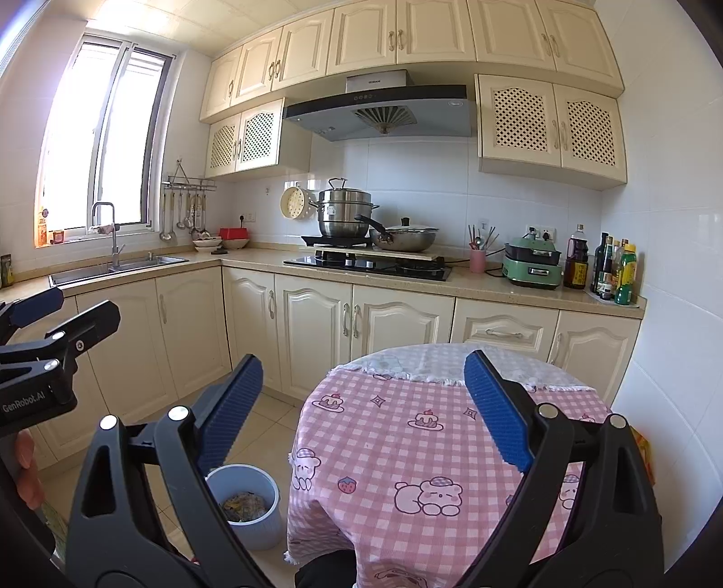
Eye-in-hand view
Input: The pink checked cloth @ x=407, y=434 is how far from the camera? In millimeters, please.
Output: Close to 361 mm.
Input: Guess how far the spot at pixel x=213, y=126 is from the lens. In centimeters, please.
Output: The depth is 168.6 cm.
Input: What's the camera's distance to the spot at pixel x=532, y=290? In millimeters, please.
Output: The depth is 962 mm.
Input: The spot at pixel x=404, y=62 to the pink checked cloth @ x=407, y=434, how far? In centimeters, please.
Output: Approximately 140.2 cm.
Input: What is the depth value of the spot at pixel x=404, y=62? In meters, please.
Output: Roughly 1.005 m.
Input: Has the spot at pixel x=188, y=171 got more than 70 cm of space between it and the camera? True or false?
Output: true
